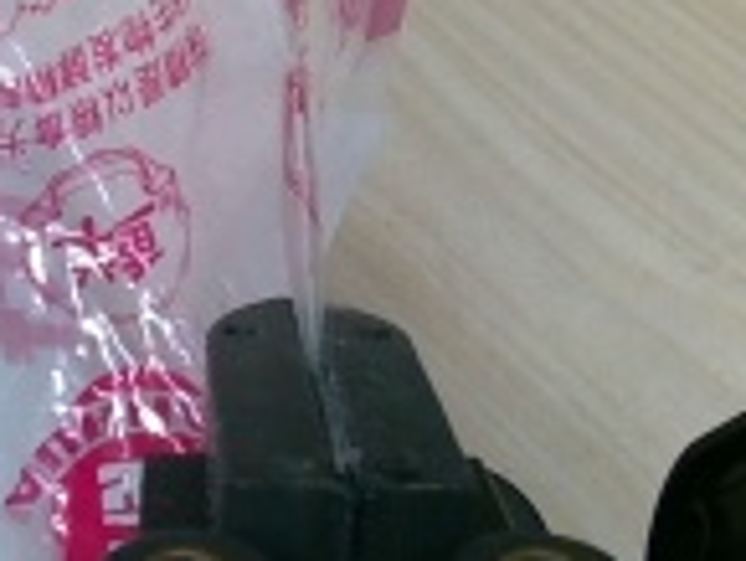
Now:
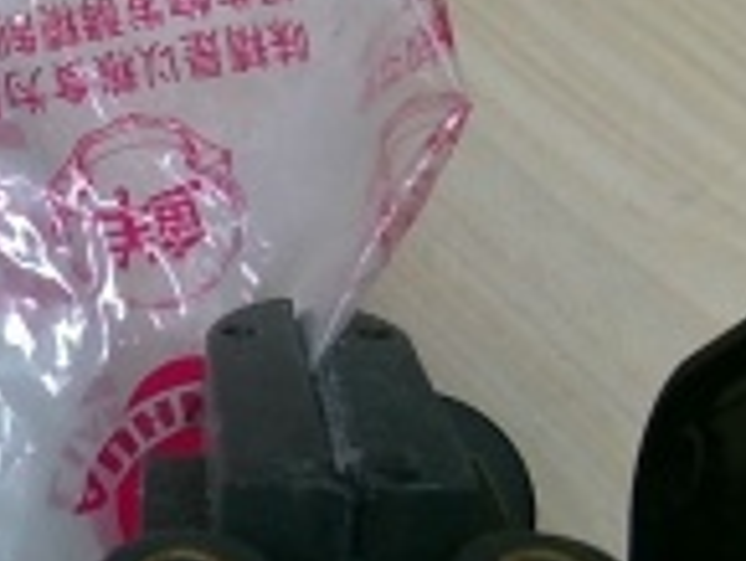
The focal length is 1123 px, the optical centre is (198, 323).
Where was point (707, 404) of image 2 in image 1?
[712, 483]
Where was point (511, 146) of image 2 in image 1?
[536, 215]
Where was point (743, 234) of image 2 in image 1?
out of view
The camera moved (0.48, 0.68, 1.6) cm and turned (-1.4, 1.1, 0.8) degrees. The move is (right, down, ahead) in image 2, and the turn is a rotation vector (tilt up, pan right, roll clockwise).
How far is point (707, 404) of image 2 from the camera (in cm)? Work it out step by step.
In image 1: (712, 483)
Lens distortion: small
With the camera's turn undone = (712, 483) rotated by (1.4, -1.1, -0.8) degrees = (687, 447)
Shift in y = 447 − 404 = 43 px
Pixels from centre = 447 − 323 = 124 px
Depth = (focal length × move down − pixels from centre × move ahead) ÷ shift = (1123 × 0.68 − 124 × 1.6) ÷ 43 = (763.64 − 198.4) ÷ 43 = 565.24 ÷ 43 = 13.1 cm
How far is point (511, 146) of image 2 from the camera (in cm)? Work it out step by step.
In image 1: (536, 215)
Lens distortion: small
With the camera's turn undone = (536, 215) rotated by (1.4, -1.1, -0.8) degrees = (512, 183)
Shift in y = 183 − 146 = 37 px
Pixels from centre = 183 − 323 = -140 px
Depth = (focal length × move down − pixels from centre × move ahead) ÷ shift = (1123 × 0.68 − (-140) × 1.6) ÷ 37 = (763.64 − (-224)) ÷ 37 = 987.64 ÷ 37 = 26.7 cm
